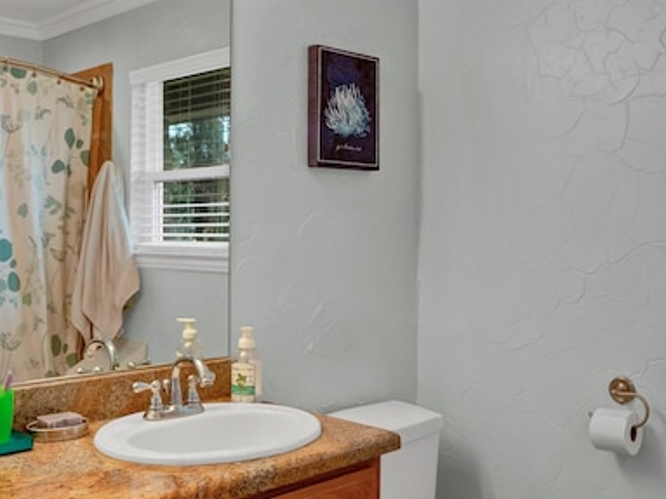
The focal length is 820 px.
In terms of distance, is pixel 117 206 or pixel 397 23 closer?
pixel 117 206

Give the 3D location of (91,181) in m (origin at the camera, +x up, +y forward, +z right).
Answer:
(0.17, 2.03, -0.60)

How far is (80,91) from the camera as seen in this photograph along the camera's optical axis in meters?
1.99

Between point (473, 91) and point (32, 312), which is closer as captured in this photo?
point (32, 312)

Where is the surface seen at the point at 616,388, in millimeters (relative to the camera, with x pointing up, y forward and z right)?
(-398, 2358, 814)

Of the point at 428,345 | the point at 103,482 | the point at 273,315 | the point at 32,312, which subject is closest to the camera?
the point at 103,482

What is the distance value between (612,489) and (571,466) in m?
0.14

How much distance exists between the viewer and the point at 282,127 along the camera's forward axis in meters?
2.43

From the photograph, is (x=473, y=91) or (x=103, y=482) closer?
(x=103, y=482)

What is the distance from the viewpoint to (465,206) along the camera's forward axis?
2724mm

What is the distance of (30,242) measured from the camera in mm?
1912

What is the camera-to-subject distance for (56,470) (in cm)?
159

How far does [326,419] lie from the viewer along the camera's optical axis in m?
2.04

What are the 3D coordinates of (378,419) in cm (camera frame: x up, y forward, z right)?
(-51, 249, 14)

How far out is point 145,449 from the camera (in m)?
1.83

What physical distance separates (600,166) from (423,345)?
878 mm

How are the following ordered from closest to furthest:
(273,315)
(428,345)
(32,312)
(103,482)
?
(103,482) < (32,312) < (273,315) < (428,345)

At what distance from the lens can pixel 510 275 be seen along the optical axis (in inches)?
103

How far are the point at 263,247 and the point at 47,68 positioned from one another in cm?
78

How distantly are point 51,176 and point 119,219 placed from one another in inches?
8.1

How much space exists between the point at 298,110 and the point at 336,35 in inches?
11.8

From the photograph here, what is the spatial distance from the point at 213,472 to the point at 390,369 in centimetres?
127

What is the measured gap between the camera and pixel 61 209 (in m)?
1.97
